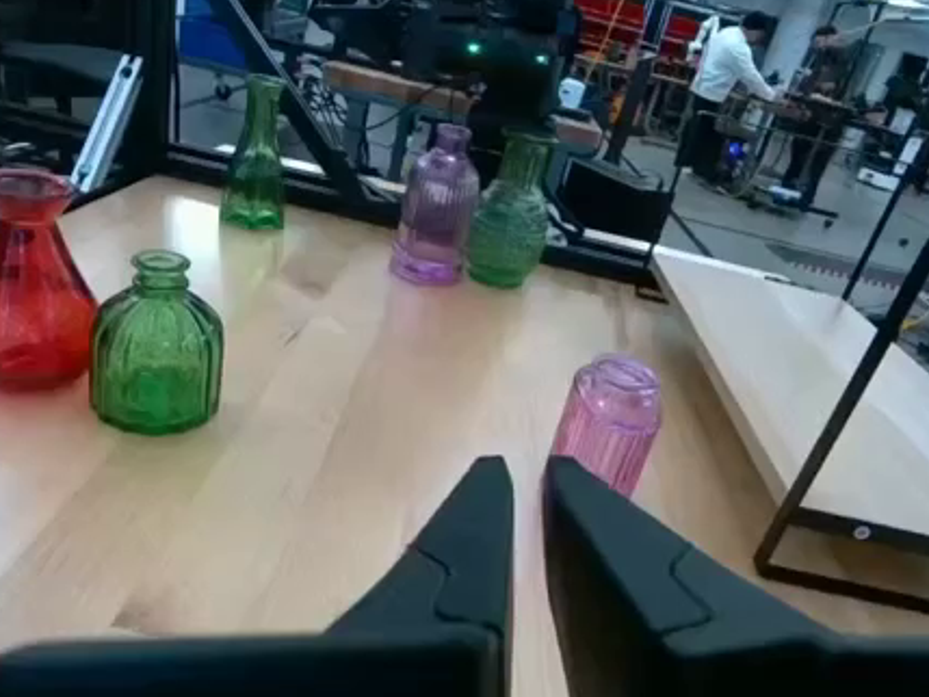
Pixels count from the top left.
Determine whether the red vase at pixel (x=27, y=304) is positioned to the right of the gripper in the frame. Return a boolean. False
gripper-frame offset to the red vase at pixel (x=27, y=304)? 21.8 cm left; 3.1 cm down; 23.8 cm forward
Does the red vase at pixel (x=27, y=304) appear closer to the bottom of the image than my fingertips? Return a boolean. False
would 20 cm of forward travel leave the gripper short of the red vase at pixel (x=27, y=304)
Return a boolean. True
